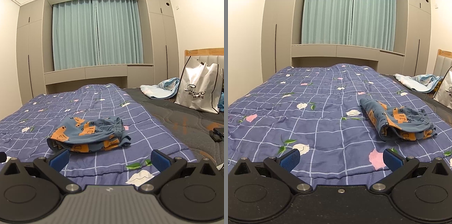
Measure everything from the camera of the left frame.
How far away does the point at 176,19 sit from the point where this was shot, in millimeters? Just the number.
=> 1700
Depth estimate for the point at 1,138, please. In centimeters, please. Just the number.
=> 39.9
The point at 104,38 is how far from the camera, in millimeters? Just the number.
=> 2181
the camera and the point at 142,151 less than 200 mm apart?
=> no
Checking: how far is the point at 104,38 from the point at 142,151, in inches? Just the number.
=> 96.2
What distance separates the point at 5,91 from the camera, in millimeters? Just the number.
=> 1438
